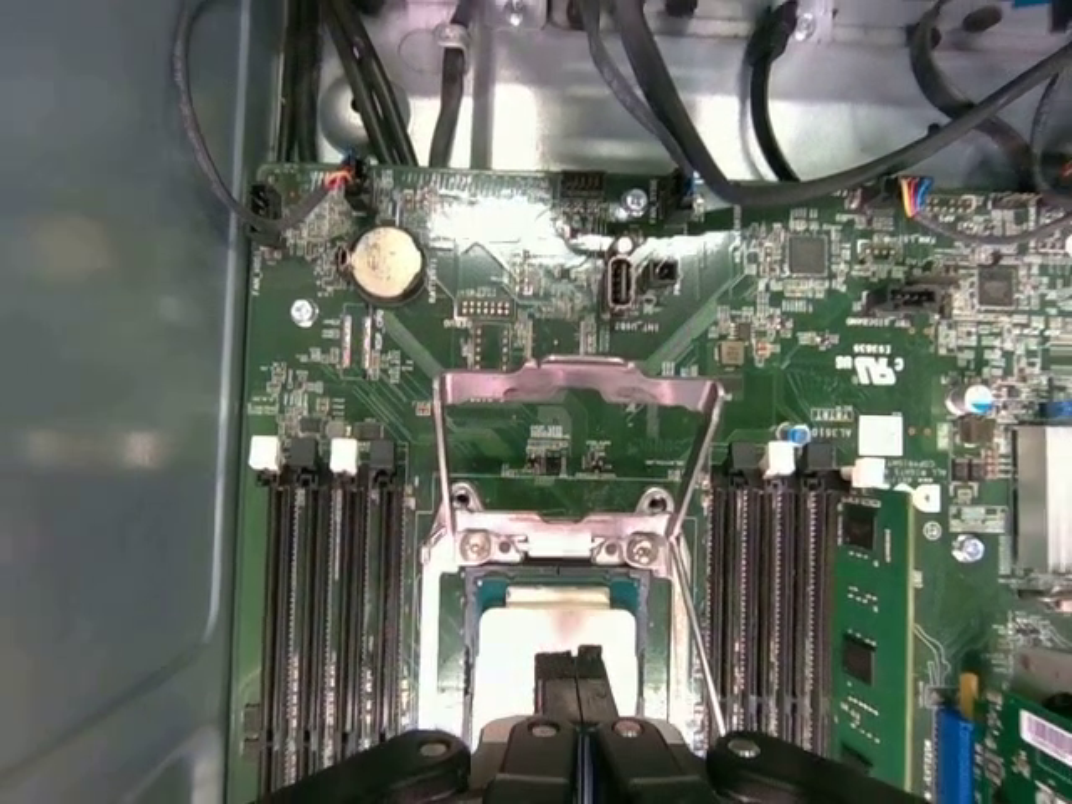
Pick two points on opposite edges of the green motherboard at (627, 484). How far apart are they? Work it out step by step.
True size ≈ 22.5 cm
Edges: (242, 484), (1017, 484)
Size in the image = 1017 - 242 = 775 px
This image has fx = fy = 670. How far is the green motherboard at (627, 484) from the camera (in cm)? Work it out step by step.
Distance = focal length × true size / size in the image = 670 × 22.5 / 775 = 19.5 cm
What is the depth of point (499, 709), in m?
0.177
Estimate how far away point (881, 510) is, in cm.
16.8
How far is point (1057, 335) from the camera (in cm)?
19.7
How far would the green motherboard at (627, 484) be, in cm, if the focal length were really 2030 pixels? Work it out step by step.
Distance = focal length × true size / size in the image = 2030 × 22.5 / 775 = 58.9 cm
